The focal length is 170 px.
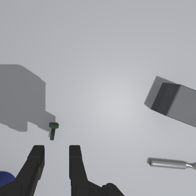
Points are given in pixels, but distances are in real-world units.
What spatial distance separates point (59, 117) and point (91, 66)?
0.074 meters

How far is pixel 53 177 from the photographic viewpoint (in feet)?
0.716

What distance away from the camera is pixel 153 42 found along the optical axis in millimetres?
215

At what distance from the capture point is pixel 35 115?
0.663 feet

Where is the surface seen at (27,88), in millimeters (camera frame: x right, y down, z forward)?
(-84, -11, 196)

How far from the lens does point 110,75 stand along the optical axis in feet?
0.694

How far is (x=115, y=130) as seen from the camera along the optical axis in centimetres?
22.3

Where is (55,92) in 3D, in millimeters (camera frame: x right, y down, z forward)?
(-52, -6, 202)

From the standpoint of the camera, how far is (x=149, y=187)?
24.4cm

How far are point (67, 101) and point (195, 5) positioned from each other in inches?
7.25

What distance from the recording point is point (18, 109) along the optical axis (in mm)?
197

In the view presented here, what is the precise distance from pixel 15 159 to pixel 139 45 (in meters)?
0.207

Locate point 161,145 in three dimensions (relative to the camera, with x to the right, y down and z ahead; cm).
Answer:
(8.1, 6.1, 23.8)

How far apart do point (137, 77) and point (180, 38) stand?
0.066 meters

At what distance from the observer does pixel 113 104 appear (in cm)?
21.8

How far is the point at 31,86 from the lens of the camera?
0.644ft
